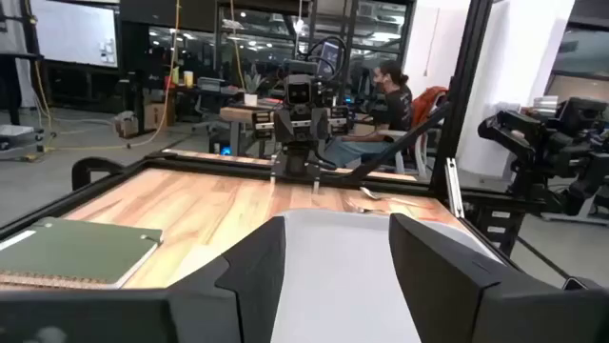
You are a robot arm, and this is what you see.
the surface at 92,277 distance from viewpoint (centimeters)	35
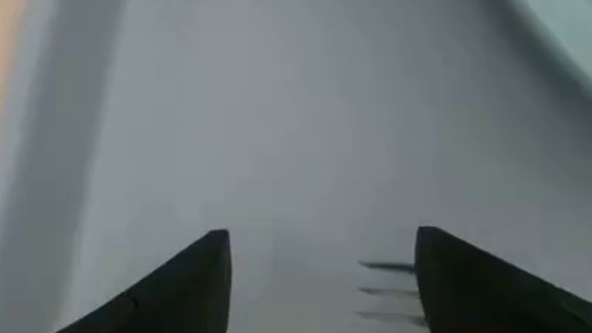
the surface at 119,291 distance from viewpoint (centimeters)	15
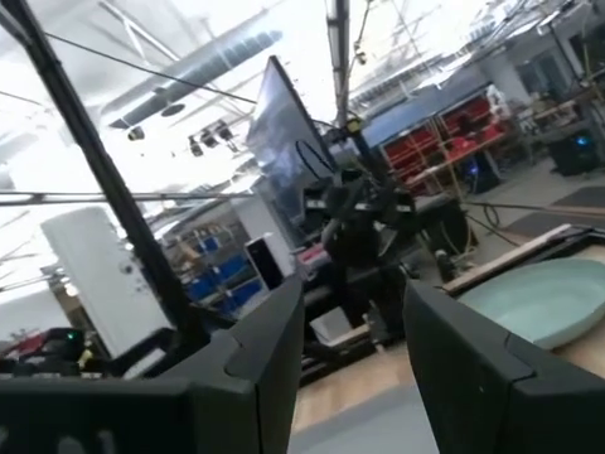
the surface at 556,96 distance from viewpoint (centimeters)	440
